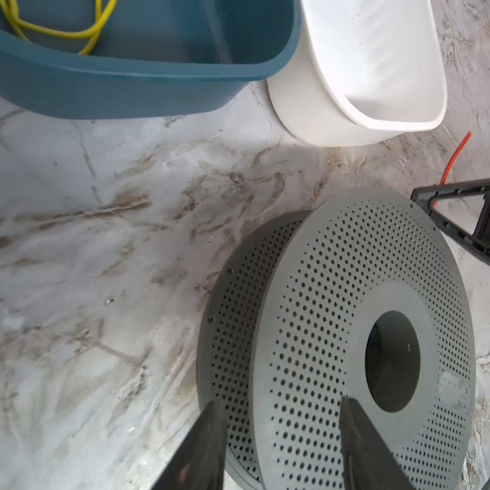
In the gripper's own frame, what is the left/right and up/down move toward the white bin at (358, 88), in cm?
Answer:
right by 7.6 cm, then up by 8.8 cm
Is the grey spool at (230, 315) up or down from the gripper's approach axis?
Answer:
down
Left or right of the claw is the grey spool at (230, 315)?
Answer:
left
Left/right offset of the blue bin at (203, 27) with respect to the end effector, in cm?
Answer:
left by 5.1 cm
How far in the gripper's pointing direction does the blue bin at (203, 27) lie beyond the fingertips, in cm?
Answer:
roughly 17.8 cm
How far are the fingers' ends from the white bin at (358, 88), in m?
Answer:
roughly 0.292 m
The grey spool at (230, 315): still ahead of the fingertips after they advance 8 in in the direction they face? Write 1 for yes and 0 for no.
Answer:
0
